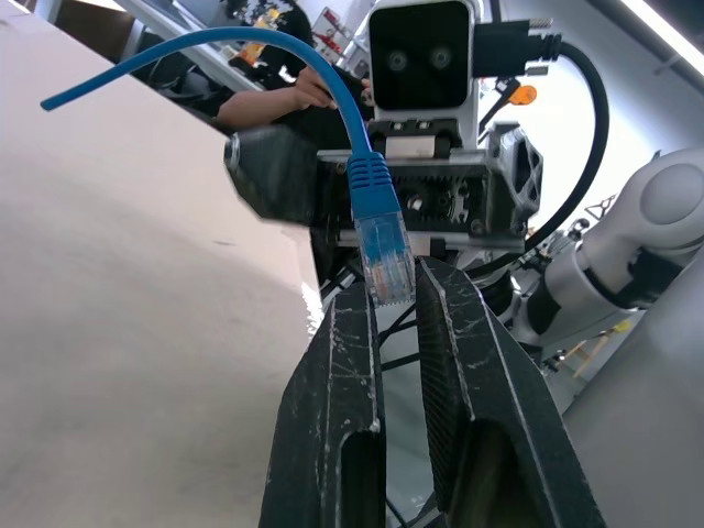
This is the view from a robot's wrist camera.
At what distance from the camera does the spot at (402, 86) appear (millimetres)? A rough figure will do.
172
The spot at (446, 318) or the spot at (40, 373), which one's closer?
spot at (446, 318)
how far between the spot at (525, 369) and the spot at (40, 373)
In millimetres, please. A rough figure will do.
211
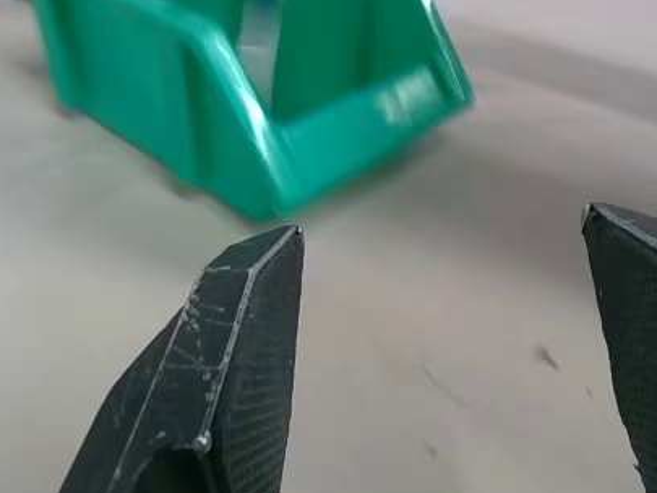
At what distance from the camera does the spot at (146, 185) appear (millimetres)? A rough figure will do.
278
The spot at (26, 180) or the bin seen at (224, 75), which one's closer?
bin seen at (224, 75)
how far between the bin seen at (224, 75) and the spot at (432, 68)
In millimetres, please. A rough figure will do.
105
